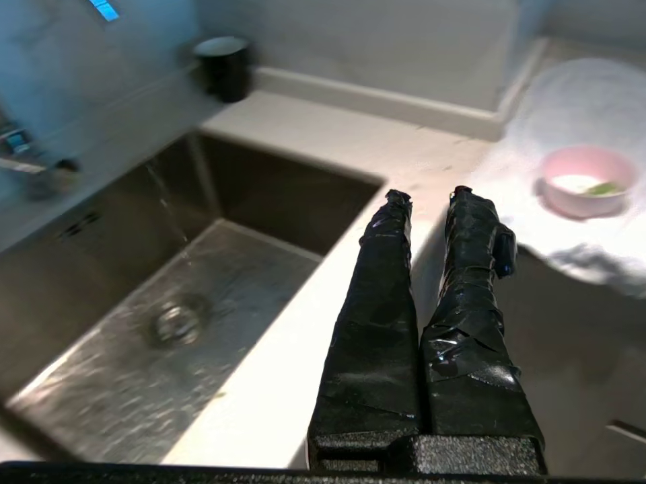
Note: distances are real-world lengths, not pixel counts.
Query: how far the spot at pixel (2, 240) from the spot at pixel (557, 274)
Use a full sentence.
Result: A string stretched from the spot at pixel (2, 240) to the spot at pixel (557, 274) would measure 76.8 cm.
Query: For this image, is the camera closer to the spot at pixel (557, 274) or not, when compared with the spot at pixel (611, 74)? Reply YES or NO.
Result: YES
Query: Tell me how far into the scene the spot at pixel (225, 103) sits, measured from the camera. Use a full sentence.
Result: The spot at pixel (225, 103) is at a depth of 86.6 cm.
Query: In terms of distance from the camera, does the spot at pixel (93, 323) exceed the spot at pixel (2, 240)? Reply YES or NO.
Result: YES
